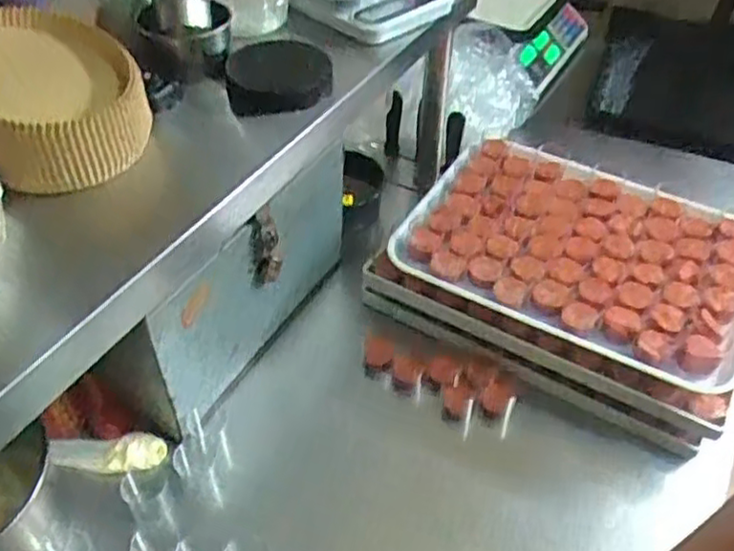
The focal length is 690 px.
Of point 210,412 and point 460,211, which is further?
point 460,211

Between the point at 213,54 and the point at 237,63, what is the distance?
2.6 cm

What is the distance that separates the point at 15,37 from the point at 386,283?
1.564ft

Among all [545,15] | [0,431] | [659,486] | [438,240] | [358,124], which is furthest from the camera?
[545,15]

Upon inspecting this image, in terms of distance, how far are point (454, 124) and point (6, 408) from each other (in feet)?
2.394

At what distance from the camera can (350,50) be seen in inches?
31.85

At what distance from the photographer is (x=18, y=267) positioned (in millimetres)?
589

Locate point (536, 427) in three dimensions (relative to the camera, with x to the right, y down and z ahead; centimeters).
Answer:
(19.8, 17.6, 80.2)

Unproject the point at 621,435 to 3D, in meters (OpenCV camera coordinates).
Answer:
(0.292, 0.183, 0.786)

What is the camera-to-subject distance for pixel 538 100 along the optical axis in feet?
3.996

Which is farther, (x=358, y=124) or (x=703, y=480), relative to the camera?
(x=358, y=124)

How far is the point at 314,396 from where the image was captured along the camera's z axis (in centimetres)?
97.9

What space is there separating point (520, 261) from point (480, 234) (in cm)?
6.1

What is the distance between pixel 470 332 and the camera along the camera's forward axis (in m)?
0.836

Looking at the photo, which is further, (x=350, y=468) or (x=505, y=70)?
(x=505, y=70)

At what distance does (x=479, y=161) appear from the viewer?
94.4 centimetres

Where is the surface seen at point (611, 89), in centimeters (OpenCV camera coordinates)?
(45.0, -34.2, 127.3)

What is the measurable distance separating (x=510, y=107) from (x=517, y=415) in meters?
0.561

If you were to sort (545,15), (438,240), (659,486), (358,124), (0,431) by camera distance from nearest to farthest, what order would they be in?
(0,431)
(659,486)
(438,240)
(358,124)
(545,15)

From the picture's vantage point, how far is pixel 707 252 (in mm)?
838

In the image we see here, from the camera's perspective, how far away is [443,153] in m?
1.122

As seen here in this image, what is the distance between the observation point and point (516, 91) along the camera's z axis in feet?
3.783

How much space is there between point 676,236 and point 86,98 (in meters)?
0.684
